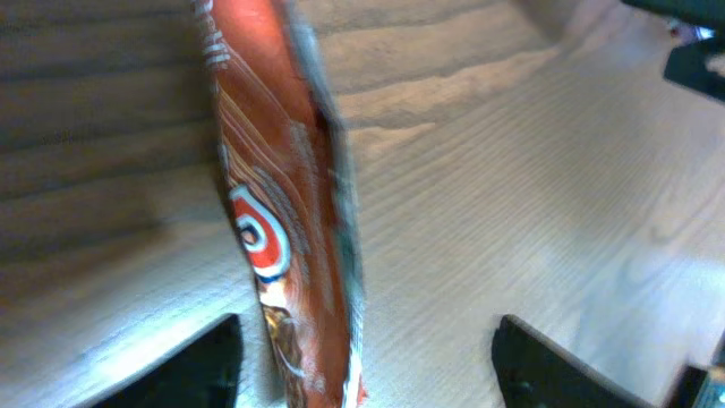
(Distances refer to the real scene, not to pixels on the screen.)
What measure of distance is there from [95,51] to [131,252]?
0.060 m

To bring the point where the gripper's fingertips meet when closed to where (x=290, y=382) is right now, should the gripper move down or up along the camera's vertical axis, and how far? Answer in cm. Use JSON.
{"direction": "down", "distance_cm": 3.2}

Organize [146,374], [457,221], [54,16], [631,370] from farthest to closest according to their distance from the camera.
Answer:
[631,370]
[457,221]
[54,16]
[146,374]

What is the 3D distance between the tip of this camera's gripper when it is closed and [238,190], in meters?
0.064

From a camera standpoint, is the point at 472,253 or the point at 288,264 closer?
the point at 288,264

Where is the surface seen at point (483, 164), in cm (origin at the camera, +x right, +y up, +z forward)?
(6.6, 2.2, 20.5)

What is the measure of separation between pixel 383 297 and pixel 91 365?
0.109 metres

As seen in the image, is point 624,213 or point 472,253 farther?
point 624,213

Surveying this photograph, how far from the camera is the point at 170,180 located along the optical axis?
0.386 feet

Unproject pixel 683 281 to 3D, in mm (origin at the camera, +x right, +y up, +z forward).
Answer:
(361, -87, 411)

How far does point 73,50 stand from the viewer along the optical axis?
10.2cm

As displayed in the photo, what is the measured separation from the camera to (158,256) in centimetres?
11.7

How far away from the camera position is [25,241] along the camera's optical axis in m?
0.098

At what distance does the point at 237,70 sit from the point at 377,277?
102 millimetres

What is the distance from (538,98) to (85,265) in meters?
0.246

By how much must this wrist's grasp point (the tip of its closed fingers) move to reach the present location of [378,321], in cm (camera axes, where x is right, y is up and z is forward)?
(0.7, -2.0, 7.3)

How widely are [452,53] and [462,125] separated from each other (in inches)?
1.44

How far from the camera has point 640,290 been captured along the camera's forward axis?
1.125 feet

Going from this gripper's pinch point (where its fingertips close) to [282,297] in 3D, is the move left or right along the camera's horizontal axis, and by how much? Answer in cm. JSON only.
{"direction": "left", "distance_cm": 2.8}

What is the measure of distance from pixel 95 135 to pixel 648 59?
42.0 centimetres

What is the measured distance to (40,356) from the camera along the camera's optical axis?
10.1 cm

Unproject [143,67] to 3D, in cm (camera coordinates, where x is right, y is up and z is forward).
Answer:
(-6.8, 4.2, 11.2)

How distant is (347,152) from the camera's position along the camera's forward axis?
0.155 meters

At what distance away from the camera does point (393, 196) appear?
170 millimetres

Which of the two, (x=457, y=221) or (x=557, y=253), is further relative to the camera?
(x=557, y=253)

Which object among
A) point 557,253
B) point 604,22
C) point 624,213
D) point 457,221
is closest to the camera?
point 457,221

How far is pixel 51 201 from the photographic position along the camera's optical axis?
10.1 cm
